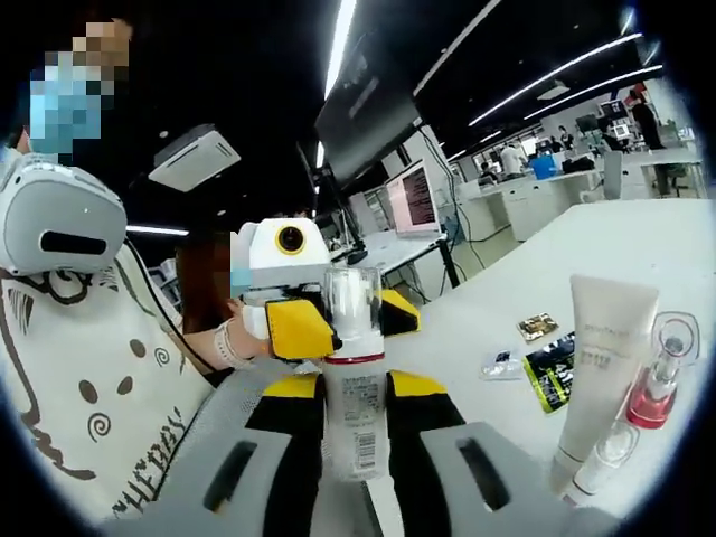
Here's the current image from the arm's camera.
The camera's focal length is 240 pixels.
From the gold sachet at 537,327, how far is the white pump bottle at 354,386? 360 mm
From the spot at 430,159, how far is the spot at 200,179? 3919 mm
From the spot at 408,320, how far is the spot at 208,404? 226 mm
From the spot at 352,451, how far is the spot at 542,361? 291 mm
Could you estimate how far the white pump bottle at 354,386 is from the camera? 102 mm
What's the camera's distance to the gold sachet at 537,327? 295 mm
